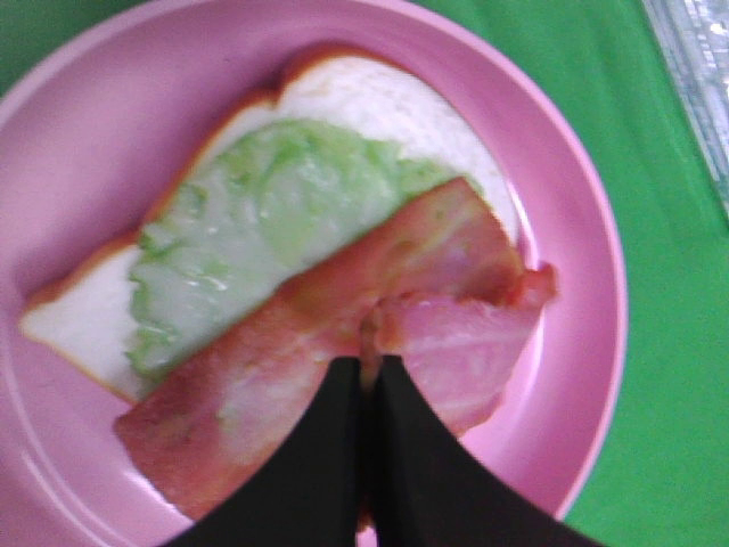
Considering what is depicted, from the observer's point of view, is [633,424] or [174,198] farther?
[633,424]

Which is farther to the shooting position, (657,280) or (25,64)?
(657,280)

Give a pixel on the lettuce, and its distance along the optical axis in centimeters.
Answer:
(262, 217), 15.4 centimeters

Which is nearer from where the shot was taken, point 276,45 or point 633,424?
point 276,45

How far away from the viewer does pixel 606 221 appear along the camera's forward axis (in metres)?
0.184

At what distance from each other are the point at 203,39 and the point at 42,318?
8.6 cm

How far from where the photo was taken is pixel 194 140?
16.6 cm

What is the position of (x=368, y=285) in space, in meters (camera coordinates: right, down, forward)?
(0.002, 0.011, 0.163)

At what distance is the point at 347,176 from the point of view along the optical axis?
0.160m

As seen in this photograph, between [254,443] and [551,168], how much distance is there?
12.7 centimetres

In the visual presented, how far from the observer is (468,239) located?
0.172 metres

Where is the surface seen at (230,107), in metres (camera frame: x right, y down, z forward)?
(-0.038, -0.041, 0.162)

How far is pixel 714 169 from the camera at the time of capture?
0.236m

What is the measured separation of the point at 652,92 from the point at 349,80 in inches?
5.22

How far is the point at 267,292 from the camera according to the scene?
0.515ft

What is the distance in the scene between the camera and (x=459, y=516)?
64mm

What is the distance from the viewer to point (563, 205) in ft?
0.630

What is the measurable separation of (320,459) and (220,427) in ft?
0.279
